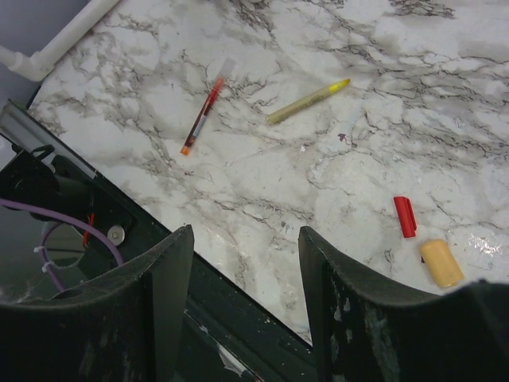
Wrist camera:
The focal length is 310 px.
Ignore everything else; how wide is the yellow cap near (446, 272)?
2.3 cm
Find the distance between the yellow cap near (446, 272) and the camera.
27.9 cm
